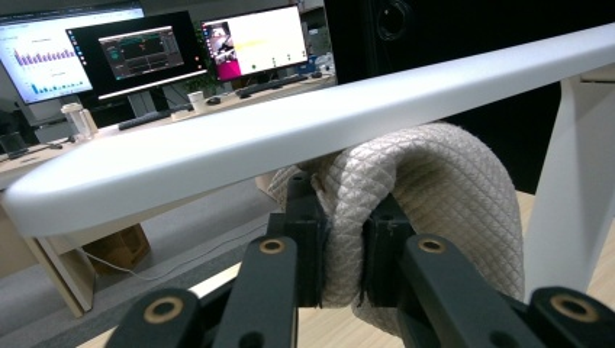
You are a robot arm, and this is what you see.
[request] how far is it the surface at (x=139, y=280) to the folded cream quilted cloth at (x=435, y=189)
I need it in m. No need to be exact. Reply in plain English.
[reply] The surface at (x=139, y=280) and the folded cream quilted cloth at (x=435, y=189) sit about 1.9 metres from each other.
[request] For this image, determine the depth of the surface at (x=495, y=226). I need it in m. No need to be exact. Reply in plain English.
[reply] The surface at (x=495, y=226) sits 0.1 metres from the camera.
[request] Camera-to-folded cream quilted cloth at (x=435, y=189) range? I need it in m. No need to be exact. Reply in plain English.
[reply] The folded cream quilted cloth at (x=435, y=189) sits 0.1 metres from the camera.
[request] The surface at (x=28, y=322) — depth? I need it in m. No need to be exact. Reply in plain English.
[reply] The scene depth at the surface at (x=28, y=322) is 1.5 metres.
